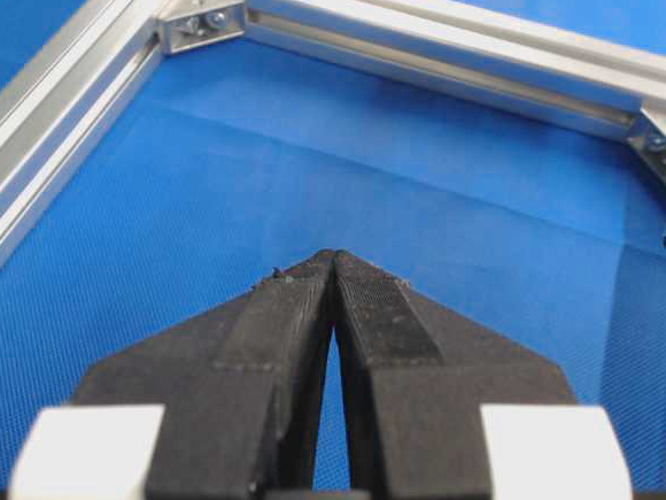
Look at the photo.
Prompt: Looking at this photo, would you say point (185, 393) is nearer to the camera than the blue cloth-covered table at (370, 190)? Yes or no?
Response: Yes.

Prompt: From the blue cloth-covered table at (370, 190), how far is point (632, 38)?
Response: 167 millimetres.

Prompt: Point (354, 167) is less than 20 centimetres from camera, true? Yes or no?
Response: No.

